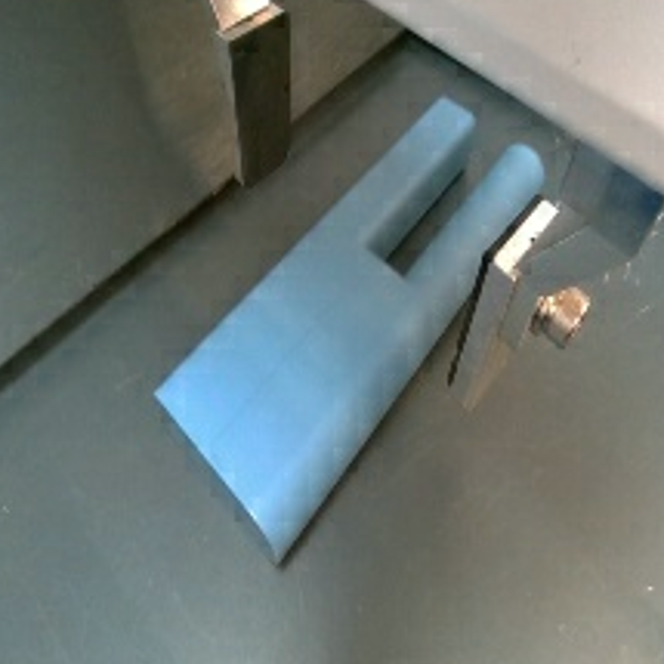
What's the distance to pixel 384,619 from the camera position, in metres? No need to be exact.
0.13 metres
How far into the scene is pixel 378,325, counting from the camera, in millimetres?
151 millimetres
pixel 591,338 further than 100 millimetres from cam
yep
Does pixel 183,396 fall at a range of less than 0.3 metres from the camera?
yep
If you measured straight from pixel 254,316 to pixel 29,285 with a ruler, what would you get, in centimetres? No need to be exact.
8 centimetres
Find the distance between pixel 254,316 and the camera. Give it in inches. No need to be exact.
6 inches
